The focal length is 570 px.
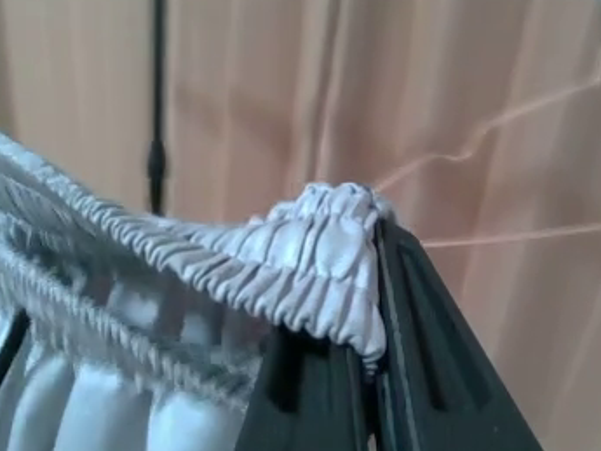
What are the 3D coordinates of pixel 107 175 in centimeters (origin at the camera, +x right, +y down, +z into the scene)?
(-42.6, -11.0, 126.3)

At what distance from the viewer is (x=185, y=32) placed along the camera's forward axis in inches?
40.29

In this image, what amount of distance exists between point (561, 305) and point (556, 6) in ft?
1.355

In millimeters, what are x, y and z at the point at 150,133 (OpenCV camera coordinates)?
(-296, -181, 1137)

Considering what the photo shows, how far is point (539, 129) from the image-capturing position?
0.775m

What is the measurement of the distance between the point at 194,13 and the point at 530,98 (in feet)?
1.914

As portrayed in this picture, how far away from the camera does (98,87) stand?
120.3 centimetres

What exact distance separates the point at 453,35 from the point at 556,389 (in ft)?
1.820

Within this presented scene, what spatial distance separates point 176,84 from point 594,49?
693 millimetres

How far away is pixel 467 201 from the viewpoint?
2.803 feet

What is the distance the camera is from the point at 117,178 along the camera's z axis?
1.249 metres

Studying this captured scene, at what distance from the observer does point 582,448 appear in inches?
33.77

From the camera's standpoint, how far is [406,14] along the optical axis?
824 millimetres

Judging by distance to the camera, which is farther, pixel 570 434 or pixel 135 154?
pixel 135 154

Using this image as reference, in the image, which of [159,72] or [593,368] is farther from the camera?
[159,72]

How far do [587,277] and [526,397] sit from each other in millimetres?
227

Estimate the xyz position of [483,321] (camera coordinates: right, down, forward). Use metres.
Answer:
(0.292, 0.153, 0.890)

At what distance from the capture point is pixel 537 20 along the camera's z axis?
739 millimetres

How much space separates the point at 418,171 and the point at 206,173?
42.6cm

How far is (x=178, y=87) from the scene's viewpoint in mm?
1063

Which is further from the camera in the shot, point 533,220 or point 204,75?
point 204,75
